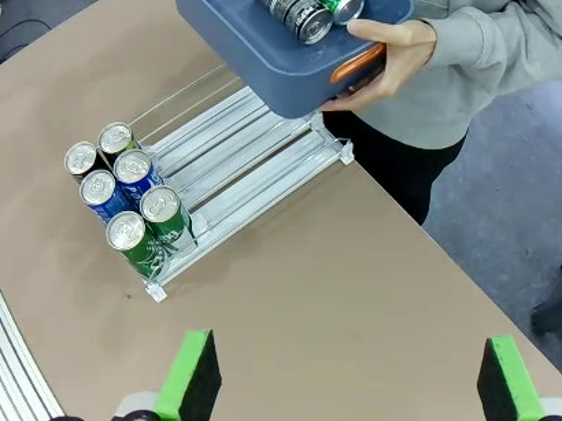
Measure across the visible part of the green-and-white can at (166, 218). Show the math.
Physical size ≈ 4.7 cm
Endpoints: (152, 227), (184, 208)
Size in the image = √((184 - 152)² + (227 - 208)²) = 37 px
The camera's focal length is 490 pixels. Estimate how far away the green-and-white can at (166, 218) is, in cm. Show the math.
Distance from the camera = focal length × physical size / size in the image = 490 × 4.7 / 37 = 62.2 cm
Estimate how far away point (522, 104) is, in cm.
198.9
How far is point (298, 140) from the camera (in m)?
0.796
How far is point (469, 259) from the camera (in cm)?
169.9
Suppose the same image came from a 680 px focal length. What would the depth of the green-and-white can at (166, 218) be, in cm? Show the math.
Distance from the camera = focal length × physical size / size in the image = 680 × 4.7 / 37 = 86.4 cm
